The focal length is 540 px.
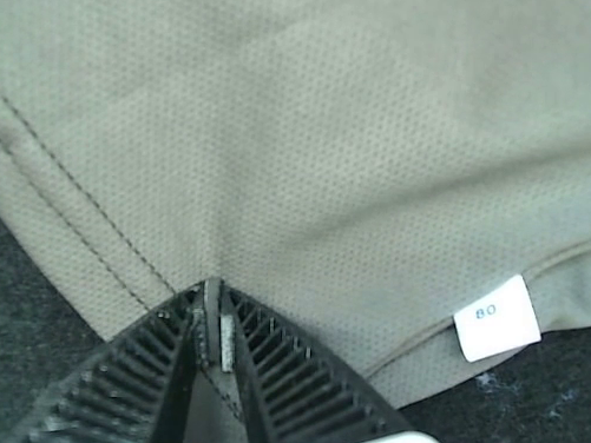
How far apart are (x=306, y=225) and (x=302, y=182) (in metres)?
0.01

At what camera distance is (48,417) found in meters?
0.09

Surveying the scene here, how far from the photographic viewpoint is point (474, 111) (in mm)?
142

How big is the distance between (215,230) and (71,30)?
0.205ft

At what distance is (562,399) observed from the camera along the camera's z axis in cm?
16.6

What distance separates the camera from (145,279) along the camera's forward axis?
146mm

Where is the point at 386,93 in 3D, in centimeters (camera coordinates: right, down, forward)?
(2.3, -3.3, 13.9)

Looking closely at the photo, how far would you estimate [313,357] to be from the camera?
0.12 m

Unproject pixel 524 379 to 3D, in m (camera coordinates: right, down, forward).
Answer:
(0.067, 0.047, 0.163)

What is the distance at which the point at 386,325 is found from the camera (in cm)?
15.2

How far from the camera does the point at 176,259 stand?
0.480 ft

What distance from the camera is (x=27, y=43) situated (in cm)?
13.3

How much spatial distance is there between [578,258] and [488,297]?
30 millimetres

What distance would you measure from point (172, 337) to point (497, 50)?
109 mm
